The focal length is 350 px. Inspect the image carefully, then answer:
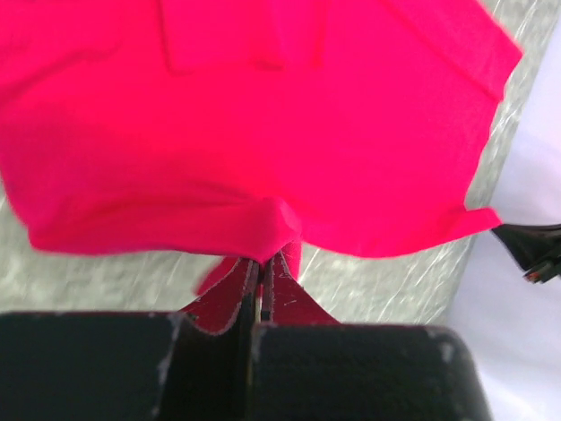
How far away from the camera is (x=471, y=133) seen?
1.843 ft

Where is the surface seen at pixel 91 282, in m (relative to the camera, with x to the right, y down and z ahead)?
(-0.144, 0.055, 0.265)

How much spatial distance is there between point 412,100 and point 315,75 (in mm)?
174

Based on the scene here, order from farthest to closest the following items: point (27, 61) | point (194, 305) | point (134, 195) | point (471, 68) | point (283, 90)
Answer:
point (471, 68), point (283, 90), point (134, 195), point (27, 61), point (194, 305)

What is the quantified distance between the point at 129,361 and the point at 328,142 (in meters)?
0.35

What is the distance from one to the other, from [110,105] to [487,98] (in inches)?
22.14

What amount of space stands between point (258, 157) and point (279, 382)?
298 mm

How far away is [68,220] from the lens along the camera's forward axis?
237 mm

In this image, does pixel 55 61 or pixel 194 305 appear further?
pixel 55 61

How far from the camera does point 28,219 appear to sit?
0.737 feet

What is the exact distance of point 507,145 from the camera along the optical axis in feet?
2.23

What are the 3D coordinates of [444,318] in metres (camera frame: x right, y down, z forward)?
(0.344, 0.227, 0.732)

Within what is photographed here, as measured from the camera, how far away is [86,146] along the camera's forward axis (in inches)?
9.15

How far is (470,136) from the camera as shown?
22.19 inches

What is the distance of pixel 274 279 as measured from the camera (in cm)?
10.4

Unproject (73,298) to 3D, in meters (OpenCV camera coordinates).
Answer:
(-0.155, 0.066, 0.260)

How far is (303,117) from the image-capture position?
338 mm

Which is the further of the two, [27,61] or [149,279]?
[149,279]

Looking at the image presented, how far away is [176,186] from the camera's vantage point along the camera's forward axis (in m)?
0.28

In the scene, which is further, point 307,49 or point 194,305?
point 307,49

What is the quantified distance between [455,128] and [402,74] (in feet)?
0.56

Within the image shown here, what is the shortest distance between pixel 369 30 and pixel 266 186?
19.5 centimetres

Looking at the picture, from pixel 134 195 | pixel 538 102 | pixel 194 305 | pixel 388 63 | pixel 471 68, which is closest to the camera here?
pixel 194 305
